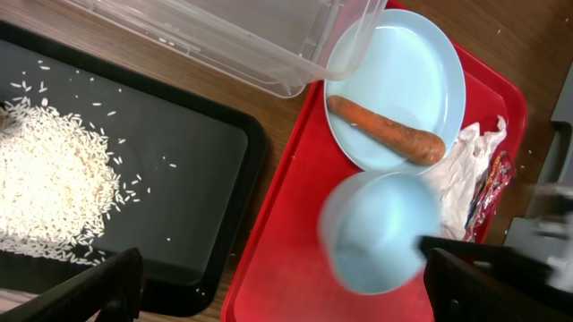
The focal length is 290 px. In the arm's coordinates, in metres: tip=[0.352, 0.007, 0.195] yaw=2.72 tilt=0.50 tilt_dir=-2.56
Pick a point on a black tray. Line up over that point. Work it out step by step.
Black tray: at (177, 126)
Going straight down, the gripper lands at: (228, 186)
Error right in the image ≈ -0.047 m
Error up in the image ≈ 0.058 m
Image right, in the arm's axes = (cos(yaw), sin(yaw)) = (cos(2.72), sin(2.72)) = (-0.912, 0.409)
Image up, in the arm's axes = (-sin(yaw), cos(yaw)) = (-0.409, -0.912)
Move = error right · image right + error up · image up = -0.047 · (-0.912, 0.409) + 0.058 · (-0.409, -0.912) = (0.019, -0.072) m
Goal = tip + move = (0.352, 0.007) + (0.019, -0.072) = (0.371, -0.065) m
Distance to move = √(0.019² + (-0.072)²) = 0.074 m
Lined up already (within 0.02 m)? 0.074 ≥ 0.02, so no
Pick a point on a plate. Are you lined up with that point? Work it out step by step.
Plate: at (406, 83)
Going straight down, the gripper lands at: (228, 186)
Error right in the image ≈ 0.205 m
Error up in the image ≈ 0.116 m
Image right, in the arm's axes = (cos(yaw), sin(yaw)) = (cos(2.72), sin(2.72)) = (-0.912, 0.409)
Image up, in the arm's axes = (-sin(yaw), cos(yaw)) = (-0.409, -0.912)
Move = error right · image right + error up · image up = 0.205 · (-0.912, 0.409) + 0.116 · (-0.409, -0.912) = (-0.234, -0.022) m
Goal = tip + move = (0.352, 0.007) + (-0.234, -0.022) = (0.118, -0.015) m
Distance to move = √((-0.234)² + (-0.022)²) = 0.235 m
Lined up (within 0.02 m)? 0.235 ≥ 0.02, so no
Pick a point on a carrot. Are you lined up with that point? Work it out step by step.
Carrot: at (414, 143)
Going straight down, the gripper lands at: (228, 186)
Error right in the image ≈ 0.193 m
Error up in the image ≈ 0.045 m
Image right, in the arm's axes = (cos(yaw), sin(yaw)) = (cos(2.72), sin(2.72)) = (-0.912, 0.409)
Image up, in the arm's axes = (-sin(yaw), cos(yaw)) = (-0.409, -0.912)
Move = error right · image right + error up · image up = 0.193 · (-0.912, 0.409) + 0.045 · (-0.409, -0.912) = (-0.194, 0.038) m
Goal = tip + move = (0.352, 0.007) + (-0.194, 0.038) = (0.158, 0.045) m
Distance to move = √((-0.194)² + 0.038²) = 0.198 m
Lined up (within 0.02 m)? 0.198 ≥ 0.02, so no
